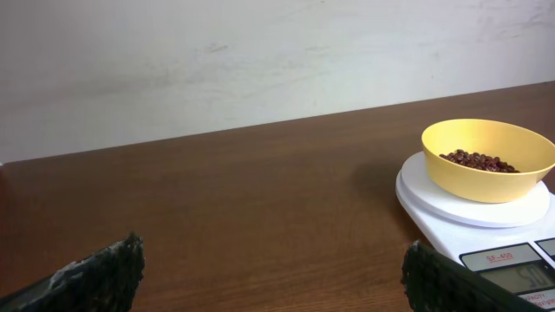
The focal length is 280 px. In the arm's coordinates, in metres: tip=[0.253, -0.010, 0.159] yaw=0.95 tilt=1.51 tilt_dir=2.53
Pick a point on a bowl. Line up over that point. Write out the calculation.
Bowl: pixel (486, 177)
Going straight down, the gripper lands: below the image
Error right in the image: about 0.183 m
Error up in the image: about 0.149 m
Image right, in the arm's axes = (cos(yaw), sin(yaw)) = (cos(0.95), sin(0.95)) = (0.582, 0.813)
Image up, in the arm's axes = (-sin(yaw), cos(yaw)) = (-0.813, 0.582)
Move = error right * image right + error up * image up = 0.183 * (0.582, 0.813) + 0.149 * (-0.813, 0.582) = (-0.015, 0.235) m
Goal = tip + move = (0.253, -0.010) + (-0.015, 0.235) = (0.238, 0.225) m
Distance to move = sqrt((-0.015)^2 + 0.235^2) = 0.235 m
Lined up to begin with (within 0.02 m)? 0.235 >= 0.02, so no
